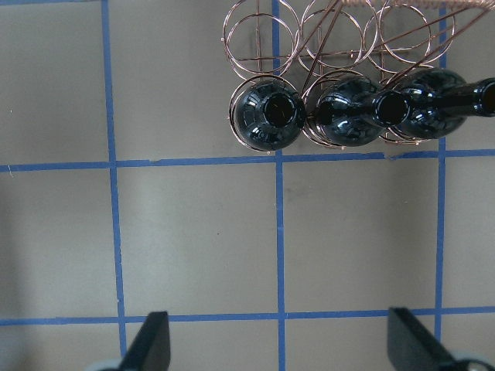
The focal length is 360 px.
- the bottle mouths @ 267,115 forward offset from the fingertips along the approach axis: 11.5 centimeters
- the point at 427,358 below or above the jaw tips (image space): below
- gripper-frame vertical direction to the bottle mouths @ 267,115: up
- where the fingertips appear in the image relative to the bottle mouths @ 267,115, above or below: below
